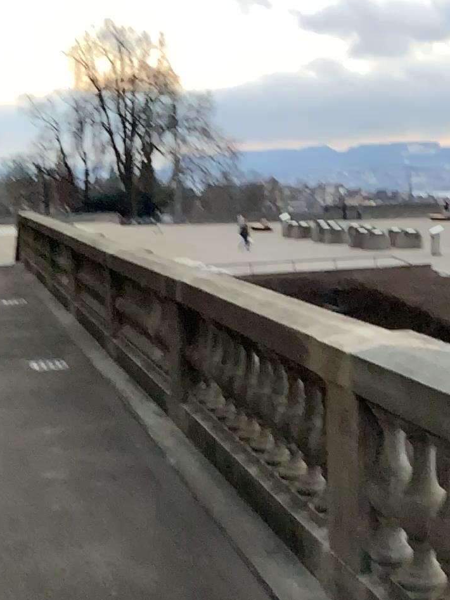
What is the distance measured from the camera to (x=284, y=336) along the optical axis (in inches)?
177

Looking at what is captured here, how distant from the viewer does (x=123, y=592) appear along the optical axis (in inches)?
167

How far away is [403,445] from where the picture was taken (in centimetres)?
362

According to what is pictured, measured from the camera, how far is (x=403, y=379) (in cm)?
331
